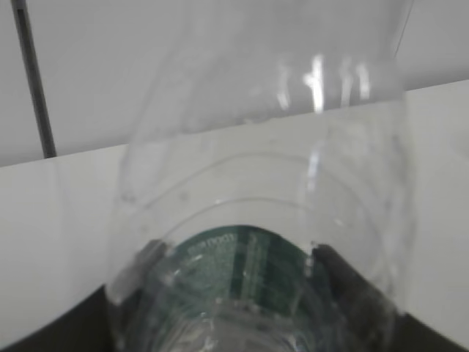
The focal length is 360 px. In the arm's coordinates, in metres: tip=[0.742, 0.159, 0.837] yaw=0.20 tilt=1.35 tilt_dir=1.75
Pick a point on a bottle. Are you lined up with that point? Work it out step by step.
Bottle: at (249, 147)
Where the gripper would land if it went straight down: below the picture
Gap right in the picture ≈ 0.016 m
Gap up in the picture ≈ 0.208 m
Picture right, in the arm's axes = (cos(yaw), sin(yaw)) = (cos(0.20), sin(0.20)) = (0.980, 0.199)
Picture up, in the arm's axes = (-sin(yaw), cos(yaw)) = (-0.199, 0.980)
Move = gap right × picture right + gap up × picture up = 0.016 × (0.980, 0.199) + 0.208 × (-0.199, 0.980) = (-0.026, 0.207) m
New position = tip + move = (0.742, 0.159) + (-0.026, 0.207) = (0.716, 0.366) m
Distance to move = √((-0.026)² + 0.207²) = 0.209 m
Lined up (within 0.02 m)? 0.209 ≥ 0.02, so no
